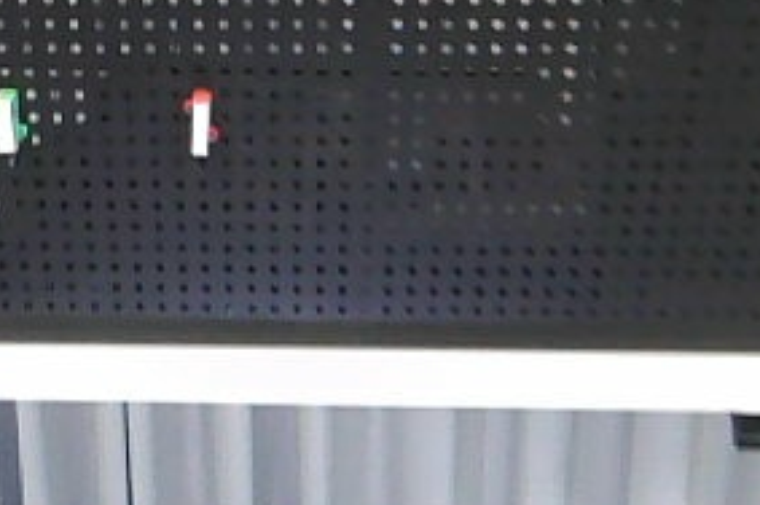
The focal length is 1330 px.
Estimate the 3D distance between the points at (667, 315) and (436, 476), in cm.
89.2
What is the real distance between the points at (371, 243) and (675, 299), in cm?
22.0
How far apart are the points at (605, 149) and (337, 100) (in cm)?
18.2
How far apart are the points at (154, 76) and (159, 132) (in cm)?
3.9
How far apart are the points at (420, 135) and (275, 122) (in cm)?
9.8
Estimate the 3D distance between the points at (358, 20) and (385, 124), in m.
0.076
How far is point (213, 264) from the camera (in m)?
0.943
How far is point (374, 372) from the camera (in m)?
0.947
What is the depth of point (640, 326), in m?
0.952
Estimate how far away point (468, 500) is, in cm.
187.7
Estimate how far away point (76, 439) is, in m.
1.874
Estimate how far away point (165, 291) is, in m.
0.947
